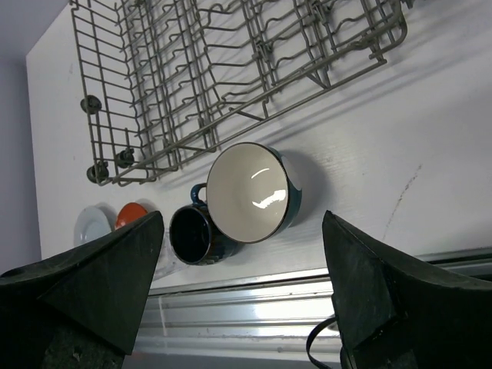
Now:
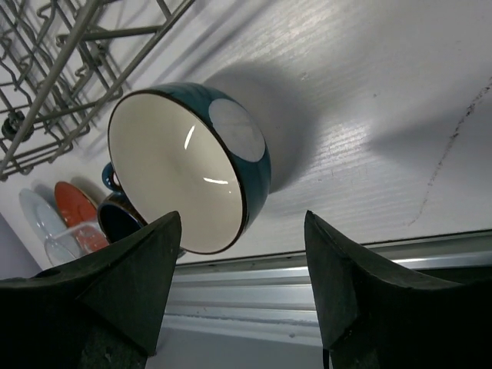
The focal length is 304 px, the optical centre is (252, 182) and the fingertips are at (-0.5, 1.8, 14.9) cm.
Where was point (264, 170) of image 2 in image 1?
[298, 199]
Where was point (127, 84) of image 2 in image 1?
[220, 147]
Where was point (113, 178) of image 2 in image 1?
[198, 194]
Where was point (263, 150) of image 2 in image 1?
[301, 187]
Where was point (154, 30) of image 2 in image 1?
[259, 119]
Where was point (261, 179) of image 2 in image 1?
[296, 203]
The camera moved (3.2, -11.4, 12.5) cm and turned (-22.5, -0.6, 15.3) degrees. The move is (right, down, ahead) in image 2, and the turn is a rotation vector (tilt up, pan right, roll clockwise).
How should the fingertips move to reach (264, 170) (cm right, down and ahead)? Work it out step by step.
In image 1: (298, 199)
Lens distortion: small
Without the rotation = (298, 199) rotated by (22.5, 0.6, -15.3) degrees = (291, 62)
Parallax in y = 62 - 170 = -108 px
Pixels from centre = 62 - 182 = -120 px
Depth = (focal length × move down - pixels from centre × move ahead) / parallax = (304 × (-11.4) - (-120) × 12.5) / (-108) = (-3465.6 - (-1500)) / (-108) = -1965.6 / (-108) = 18.2 cm
Right of the camera = (x - centre x) × depth / focal length = (264 - 252) × 18.2 / 304 = 0.7 cm
Down from the camera = (y - centre y) × depth / focal length = (170 - 182) × 18.2 / 304 = -0.7 cm
From the fingertips = (right, down, depth) - fingertips = (0.7, -0.7, 18.2) - (-0.5, 1.8, 14.9) = (1.2, -2.5, 3.3) cm
Between the fingers? no
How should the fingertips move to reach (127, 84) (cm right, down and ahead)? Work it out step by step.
In image 1: (220, 147)
Lens distortion: small
Without the rotation = (220, 147) rotated by (22.5, 0.6, -15.3) degrees = (193, 26)
Parallax in x = 193 - 127 = 66 px
Pixels from centre = 193 - 252 = -59 px
Depth = (focal length × move right - pixels from centre × move ahead) / parallax = (304 × 3.2 - (-59) × 12.5) / 66 = (972.8 - (-737.5)) / 66 = 1710.3 / 66 = 25.9 cm
Right of the camera ≈ -10.7 cm
Down from the camera ≈ -8.5 cm
From the fingertips = (right, down, depth) - fingertips = (-10.7, -8.5, 25.9) - (-0.5, 1.8, 14.9) = (-10.2, -10.3, 11.0) cm
Between the fingers? no
